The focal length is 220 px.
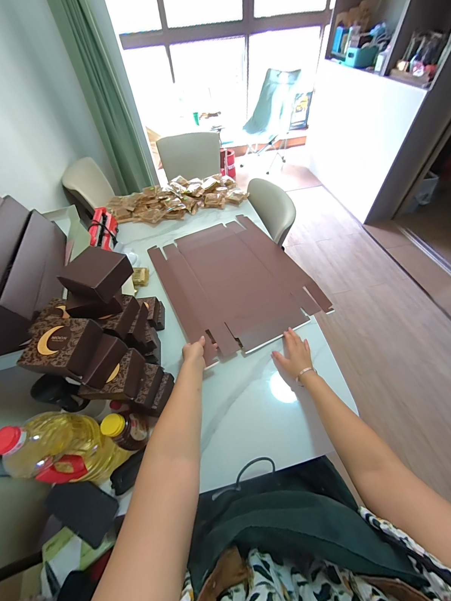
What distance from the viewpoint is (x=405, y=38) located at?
148.2 cm

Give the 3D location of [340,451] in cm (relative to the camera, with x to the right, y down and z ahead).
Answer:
(21.5, 28.4, 42.0)

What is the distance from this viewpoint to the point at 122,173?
5.539 ft

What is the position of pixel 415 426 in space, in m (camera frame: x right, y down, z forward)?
(0.943, 0.627, 1.109)

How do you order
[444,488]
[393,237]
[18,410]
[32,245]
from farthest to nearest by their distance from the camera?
[393,237]
[444,488]
[18,410]
[32,245]

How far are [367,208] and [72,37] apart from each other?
2343mm

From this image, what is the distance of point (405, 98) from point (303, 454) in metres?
2.247

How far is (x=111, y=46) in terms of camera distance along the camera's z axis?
1.308m

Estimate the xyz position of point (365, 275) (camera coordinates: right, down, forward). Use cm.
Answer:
(107.2, -19.2, 170.8)

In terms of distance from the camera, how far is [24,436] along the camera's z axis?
1.097ft

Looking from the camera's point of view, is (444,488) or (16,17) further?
(16,17)

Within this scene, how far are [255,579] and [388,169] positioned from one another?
242.5 cm

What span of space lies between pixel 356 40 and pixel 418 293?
2.089 metres

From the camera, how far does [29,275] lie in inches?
19.30

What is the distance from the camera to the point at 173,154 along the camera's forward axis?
5.231ft

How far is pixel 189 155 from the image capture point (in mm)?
1589

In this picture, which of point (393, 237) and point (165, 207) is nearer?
point (165, 207)

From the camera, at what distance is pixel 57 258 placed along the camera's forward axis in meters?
0.634

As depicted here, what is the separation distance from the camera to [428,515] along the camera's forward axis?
0.263 m

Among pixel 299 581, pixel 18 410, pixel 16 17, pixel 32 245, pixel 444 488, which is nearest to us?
pixel 299 581

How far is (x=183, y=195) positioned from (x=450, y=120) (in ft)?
6.308

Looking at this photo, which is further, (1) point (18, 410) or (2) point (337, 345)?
(2) point (337, 345)

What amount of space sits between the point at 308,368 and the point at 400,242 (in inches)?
77.67
